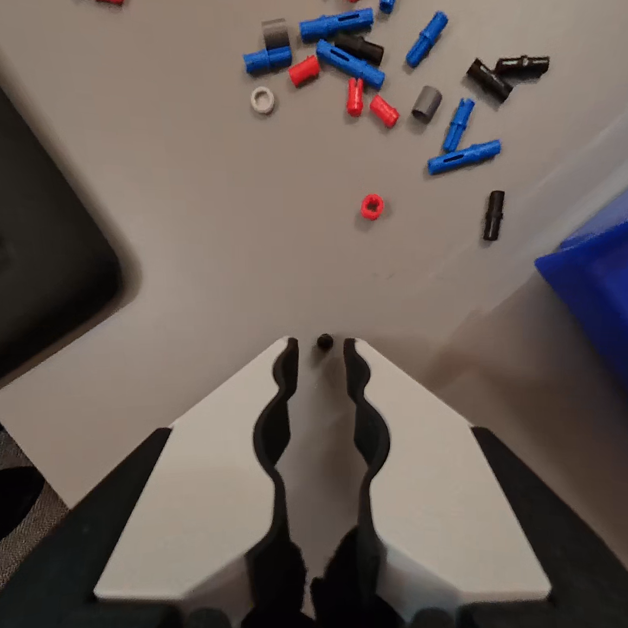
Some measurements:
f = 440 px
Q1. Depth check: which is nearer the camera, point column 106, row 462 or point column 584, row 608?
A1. point column 584, row 608

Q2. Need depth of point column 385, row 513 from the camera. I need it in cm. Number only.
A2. 7.0

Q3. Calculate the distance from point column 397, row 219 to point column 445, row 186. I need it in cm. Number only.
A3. 2.0

